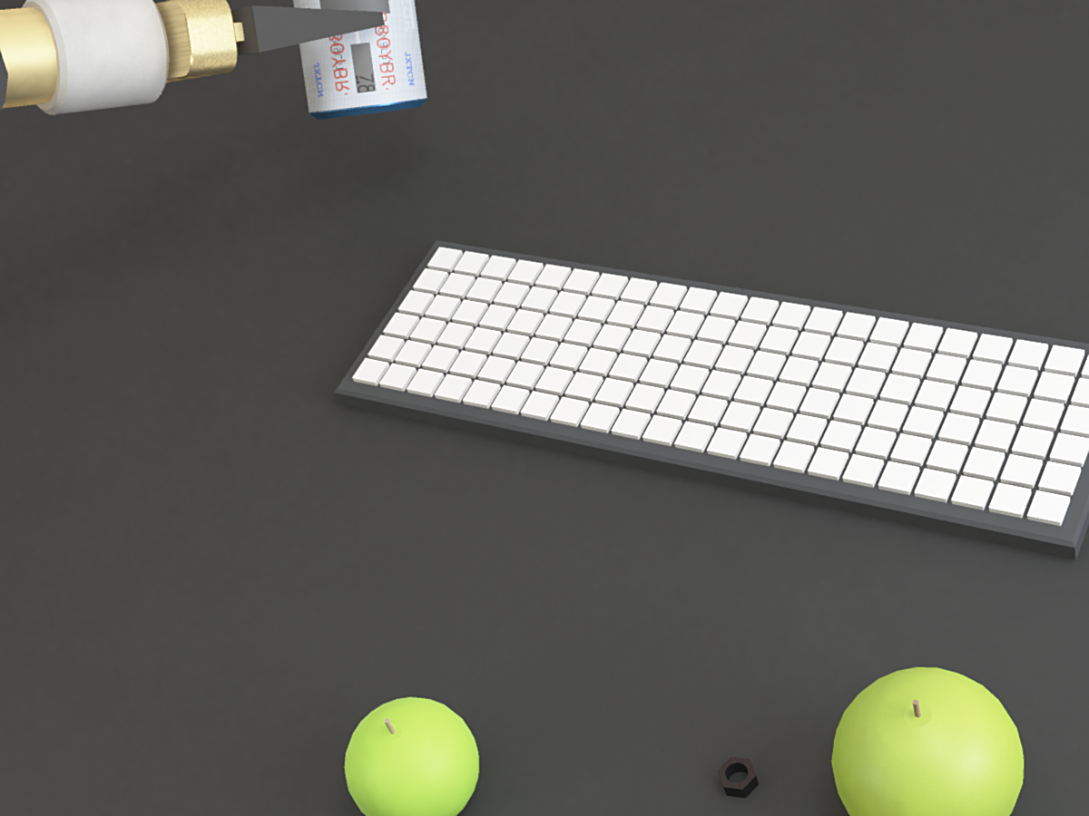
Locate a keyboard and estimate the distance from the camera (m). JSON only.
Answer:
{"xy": [745, 391], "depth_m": 1.001}

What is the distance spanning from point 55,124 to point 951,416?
2.428ft

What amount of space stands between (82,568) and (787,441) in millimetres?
408

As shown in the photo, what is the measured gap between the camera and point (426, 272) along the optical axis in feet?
3.713

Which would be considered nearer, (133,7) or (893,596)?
(893,596)

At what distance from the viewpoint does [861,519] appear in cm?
94.5

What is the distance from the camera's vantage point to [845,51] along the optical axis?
1199 mm

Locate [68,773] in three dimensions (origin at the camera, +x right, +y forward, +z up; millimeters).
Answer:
(-247, 966, -190)

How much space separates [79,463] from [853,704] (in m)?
0.531

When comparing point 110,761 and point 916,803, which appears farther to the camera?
point 110,761

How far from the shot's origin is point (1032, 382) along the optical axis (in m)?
0.955

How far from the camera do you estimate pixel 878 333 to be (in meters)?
1.005

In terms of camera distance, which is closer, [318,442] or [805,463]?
[805,463]

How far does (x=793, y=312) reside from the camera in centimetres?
103.1

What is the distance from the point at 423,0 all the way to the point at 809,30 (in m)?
0.302

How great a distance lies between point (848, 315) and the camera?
101.9cm

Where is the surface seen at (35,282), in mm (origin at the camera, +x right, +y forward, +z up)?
(-343, 1252, 85)

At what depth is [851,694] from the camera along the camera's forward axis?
87.9cm
